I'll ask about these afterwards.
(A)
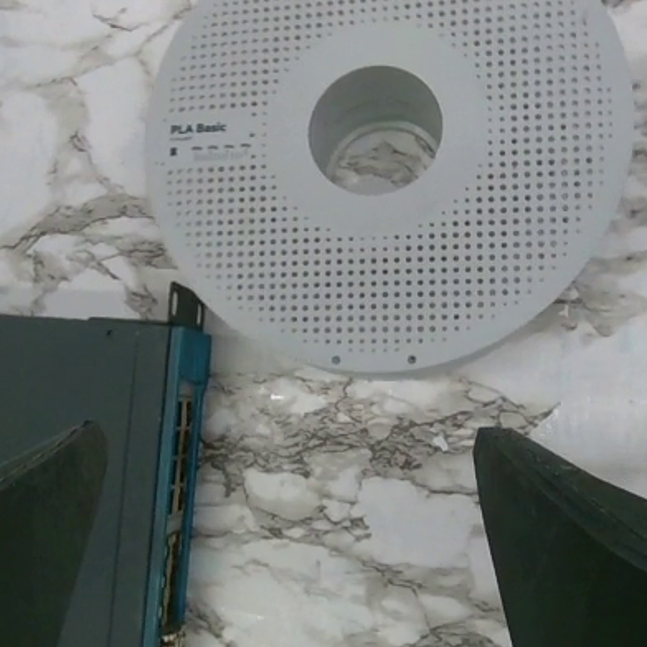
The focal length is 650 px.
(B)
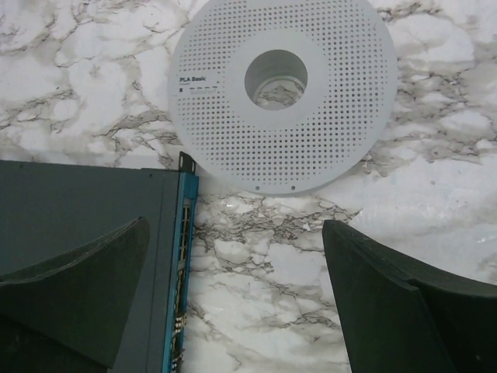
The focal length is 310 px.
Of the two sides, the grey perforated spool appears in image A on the right.
